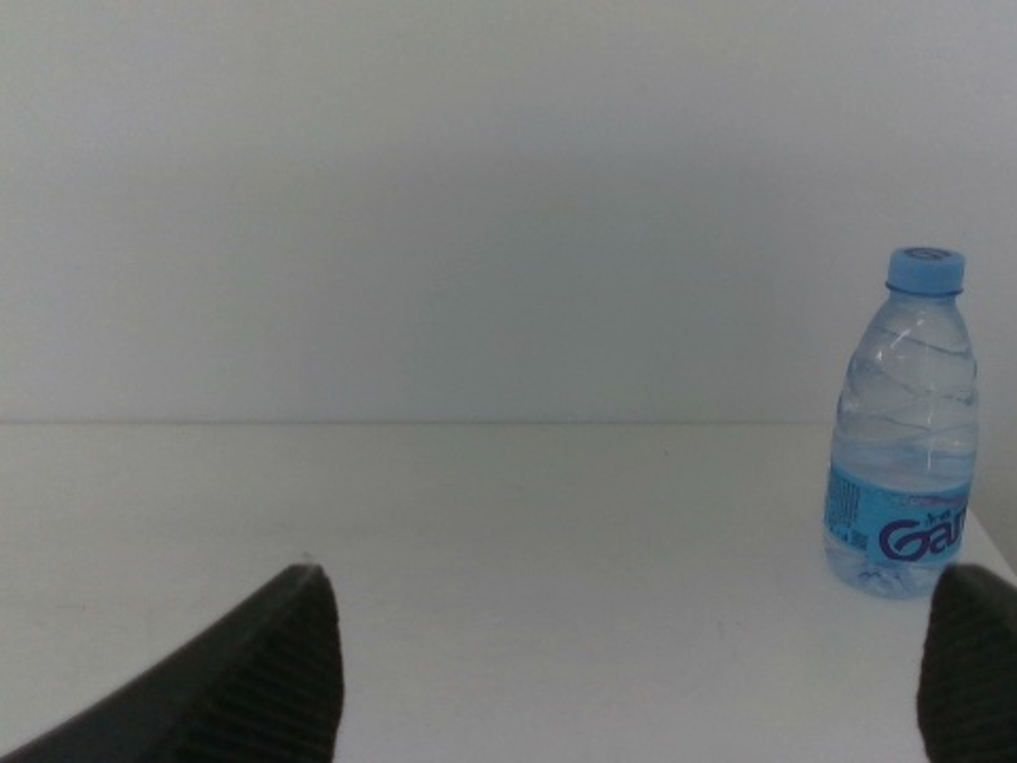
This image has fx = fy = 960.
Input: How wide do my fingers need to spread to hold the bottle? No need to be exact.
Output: around 6 cm
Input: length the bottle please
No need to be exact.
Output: around 17 cm
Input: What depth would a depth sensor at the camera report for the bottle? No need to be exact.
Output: around 44 cm
